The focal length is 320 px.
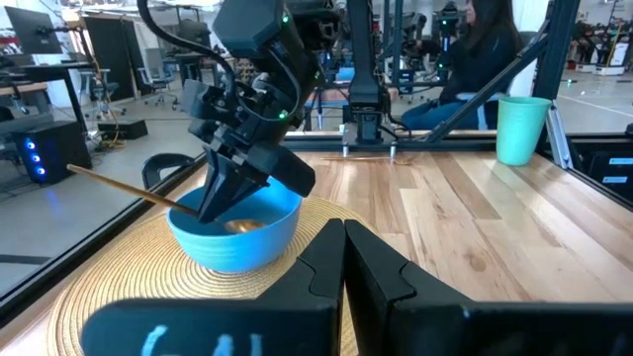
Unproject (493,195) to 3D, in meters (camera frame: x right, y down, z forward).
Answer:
(0.299, 0.024, 0.548)

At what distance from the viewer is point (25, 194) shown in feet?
9.822

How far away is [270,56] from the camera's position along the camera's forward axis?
288mm

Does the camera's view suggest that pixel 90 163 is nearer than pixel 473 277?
No

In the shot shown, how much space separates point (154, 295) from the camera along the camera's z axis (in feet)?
1.135

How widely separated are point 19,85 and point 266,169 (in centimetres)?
436.5

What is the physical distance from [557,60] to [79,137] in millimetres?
4158

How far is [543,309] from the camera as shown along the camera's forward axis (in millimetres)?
35

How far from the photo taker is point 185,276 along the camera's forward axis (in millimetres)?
372

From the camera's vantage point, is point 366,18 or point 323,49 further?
point 366,18

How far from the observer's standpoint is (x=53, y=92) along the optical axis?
12.149ft

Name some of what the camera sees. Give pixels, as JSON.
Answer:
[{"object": "blue bowl", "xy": [237, 226]}, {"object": "person", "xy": [475, 54]}]

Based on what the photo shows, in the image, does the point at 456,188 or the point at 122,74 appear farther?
the point at 122,74

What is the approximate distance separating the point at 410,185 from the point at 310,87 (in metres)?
0.326

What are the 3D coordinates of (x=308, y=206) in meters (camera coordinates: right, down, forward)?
(-0.018, 0.041, 0.531)

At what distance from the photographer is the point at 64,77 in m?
3.556

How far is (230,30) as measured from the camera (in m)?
0.276

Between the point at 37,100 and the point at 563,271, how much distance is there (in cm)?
474.5
